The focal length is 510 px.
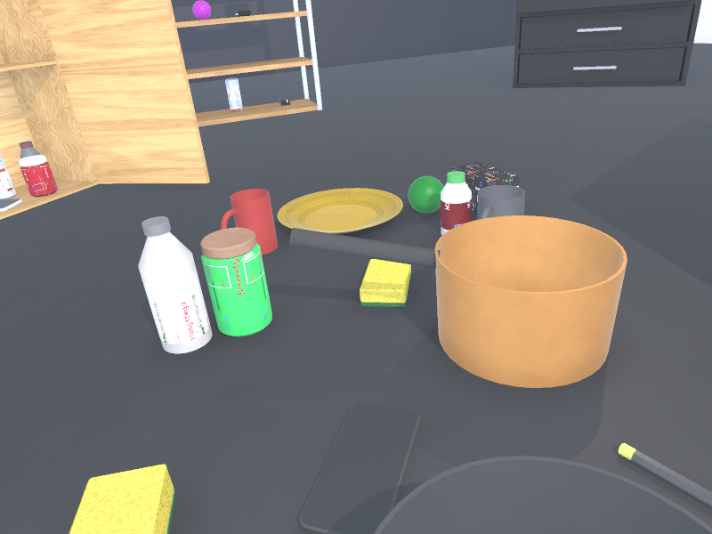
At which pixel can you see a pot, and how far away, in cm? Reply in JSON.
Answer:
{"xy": [506, 319], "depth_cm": 50.2}

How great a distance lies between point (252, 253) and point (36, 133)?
114.5 centimetres

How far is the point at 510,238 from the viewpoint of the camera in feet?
2.18

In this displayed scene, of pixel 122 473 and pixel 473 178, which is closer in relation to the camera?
pixel 122 473

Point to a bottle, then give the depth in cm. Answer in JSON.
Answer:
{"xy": [455, 202], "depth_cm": 85.3}

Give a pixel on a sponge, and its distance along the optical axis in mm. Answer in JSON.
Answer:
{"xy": [385, 284], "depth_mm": 701}

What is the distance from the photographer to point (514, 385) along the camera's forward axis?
0.54m

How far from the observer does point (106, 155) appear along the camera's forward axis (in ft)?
4.40

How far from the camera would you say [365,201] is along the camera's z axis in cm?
106.6

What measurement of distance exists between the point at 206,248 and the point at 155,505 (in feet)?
0.98

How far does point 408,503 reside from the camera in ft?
0.95

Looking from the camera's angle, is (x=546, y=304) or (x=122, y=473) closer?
(x=122, y=473)

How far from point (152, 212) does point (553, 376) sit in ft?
3.06

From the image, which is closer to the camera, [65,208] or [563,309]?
[563,309]

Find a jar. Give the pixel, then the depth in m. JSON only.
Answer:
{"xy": [236, 281], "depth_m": 0.621}

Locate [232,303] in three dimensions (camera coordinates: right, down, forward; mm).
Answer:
(-153, 46, 634)

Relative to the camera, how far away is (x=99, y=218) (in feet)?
3.73

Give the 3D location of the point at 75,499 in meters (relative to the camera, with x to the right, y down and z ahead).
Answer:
(-0.249, 0.206, 0.452)

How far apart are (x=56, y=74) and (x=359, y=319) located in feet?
3.61

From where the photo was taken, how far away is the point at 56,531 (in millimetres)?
425

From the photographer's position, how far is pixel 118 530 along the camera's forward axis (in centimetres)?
37.6
